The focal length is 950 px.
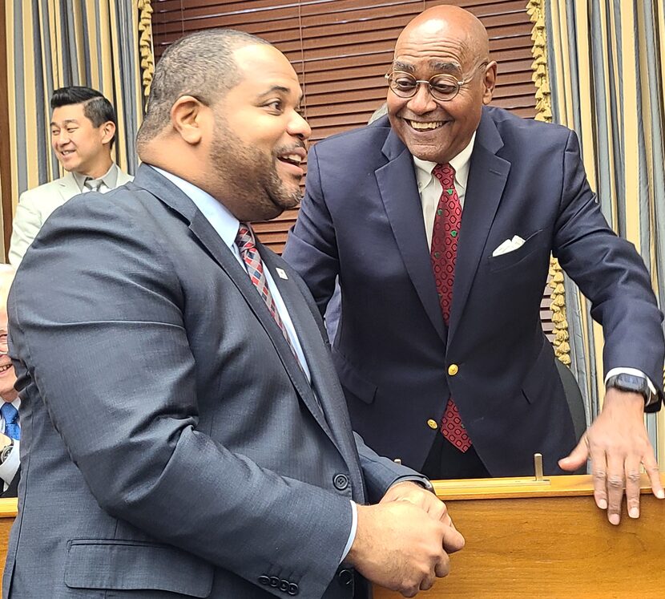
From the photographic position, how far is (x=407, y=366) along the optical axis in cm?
217

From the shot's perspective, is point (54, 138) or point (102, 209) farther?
point (54, 138)

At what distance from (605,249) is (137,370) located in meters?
1.21

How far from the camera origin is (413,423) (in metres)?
2.16

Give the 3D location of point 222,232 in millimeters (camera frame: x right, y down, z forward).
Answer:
(-168, -102, 1453)

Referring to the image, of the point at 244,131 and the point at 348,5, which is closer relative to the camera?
the point at 244,131

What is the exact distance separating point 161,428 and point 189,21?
3449 mm

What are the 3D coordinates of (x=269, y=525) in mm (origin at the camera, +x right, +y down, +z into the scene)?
(-77, 276, 1165)

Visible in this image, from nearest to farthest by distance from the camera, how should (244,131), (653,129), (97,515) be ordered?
(97,515) < (244,131) < (653,129)

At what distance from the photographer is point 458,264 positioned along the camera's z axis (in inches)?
83.0

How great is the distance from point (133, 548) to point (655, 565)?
851mm

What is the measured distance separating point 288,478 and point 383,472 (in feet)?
1.08

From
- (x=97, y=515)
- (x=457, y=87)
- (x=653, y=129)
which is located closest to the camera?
(x=97, y=515)

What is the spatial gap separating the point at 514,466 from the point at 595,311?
1.32 feet

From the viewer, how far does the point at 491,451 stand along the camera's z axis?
2.12m

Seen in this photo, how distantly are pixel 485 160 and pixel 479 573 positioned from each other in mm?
988

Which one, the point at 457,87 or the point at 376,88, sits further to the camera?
the point at 376,88

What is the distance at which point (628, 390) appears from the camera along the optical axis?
1694mm

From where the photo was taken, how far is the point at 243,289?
4.41 ft

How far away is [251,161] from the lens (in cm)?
143

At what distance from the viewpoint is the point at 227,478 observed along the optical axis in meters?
1.16

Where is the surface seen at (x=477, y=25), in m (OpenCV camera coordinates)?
(0.33, -0.62, 2.15)

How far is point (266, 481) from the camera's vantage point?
118 centimetres
